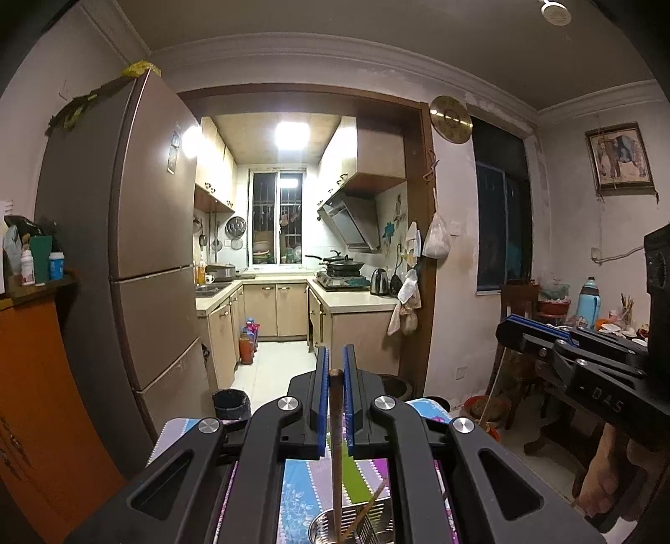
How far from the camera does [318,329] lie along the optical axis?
2182 millimetres

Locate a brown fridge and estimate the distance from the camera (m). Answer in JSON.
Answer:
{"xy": [137, 260], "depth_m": 0.622}

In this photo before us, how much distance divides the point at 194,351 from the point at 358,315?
3.377 feet

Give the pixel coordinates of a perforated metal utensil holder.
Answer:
[355, 527]

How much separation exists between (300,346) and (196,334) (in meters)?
1.99

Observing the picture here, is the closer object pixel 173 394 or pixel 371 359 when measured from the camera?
pixel 173 394

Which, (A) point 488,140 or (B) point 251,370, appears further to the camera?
(B) point 251,370

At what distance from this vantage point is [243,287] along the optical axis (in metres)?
2.91

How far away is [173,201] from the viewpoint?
833 millimetres

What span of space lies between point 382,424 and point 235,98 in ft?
5.39

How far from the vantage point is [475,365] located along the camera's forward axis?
1.64 m

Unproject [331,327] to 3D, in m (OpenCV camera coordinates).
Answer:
(-0.014, 0.274, 1.656)

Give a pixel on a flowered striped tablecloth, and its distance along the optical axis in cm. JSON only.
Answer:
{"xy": [302, 489], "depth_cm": 37.8}

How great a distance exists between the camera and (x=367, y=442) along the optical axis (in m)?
0.07

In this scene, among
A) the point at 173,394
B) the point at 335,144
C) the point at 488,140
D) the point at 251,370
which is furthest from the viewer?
the point at 251,370

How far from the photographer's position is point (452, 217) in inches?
55.70

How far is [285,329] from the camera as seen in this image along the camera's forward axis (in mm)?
3101

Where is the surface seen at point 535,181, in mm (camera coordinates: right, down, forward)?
(1783, -915, 1628)

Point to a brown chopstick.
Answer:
(336, 452)

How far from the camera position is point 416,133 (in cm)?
138.4

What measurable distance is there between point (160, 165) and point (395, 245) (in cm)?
165.3

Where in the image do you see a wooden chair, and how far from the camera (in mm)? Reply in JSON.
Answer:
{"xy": [519, 296], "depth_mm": 1577}
